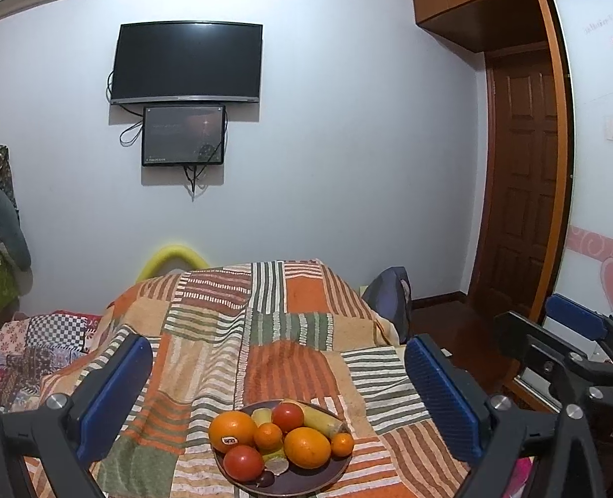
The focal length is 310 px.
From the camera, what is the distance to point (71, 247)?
1.23 m

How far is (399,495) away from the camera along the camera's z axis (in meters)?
0.28

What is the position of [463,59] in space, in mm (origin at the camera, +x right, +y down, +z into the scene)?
(1220, -1413, 1762)

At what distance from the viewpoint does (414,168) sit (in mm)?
1822

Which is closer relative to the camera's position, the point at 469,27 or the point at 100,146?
the point at 100,146

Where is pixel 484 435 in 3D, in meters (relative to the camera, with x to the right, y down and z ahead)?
(0.055, 0.055, 0.068)

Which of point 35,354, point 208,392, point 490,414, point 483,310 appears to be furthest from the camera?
point 483,310

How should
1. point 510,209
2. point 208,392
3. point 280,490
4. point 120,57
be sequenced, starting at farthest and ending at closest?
1. point 510,209
2. point 120,57
3. point 208,392
4. point 280,490

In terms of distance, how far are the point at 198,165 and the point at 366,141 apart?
0.93 meters

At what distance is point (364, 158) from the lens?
167.9cm

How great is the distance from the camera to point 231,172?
1446 millimetres

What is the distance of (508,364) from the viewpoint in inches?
57.18

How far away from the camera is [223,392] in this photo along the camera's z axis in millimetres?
469

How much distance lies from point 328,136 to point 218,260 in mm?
882

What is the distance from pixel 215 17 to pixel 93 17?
2.199 ft

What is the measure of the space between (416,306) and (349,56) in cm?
173.0

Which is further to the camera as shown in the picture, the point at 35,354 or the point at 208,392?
the point at 35,354

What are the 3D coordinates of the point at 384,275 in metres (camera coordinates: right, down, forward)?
(0.460, 0.155, 1.752)

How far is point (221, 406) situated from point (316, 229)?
131.8cm

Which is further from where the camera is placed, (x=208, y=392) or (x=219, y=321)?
(x=219, y=321)

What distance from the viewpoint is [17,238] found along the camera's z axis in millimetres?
1002

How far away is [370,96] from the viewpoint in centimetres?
159.0

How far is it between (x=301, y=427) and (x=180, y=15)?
1725 mm
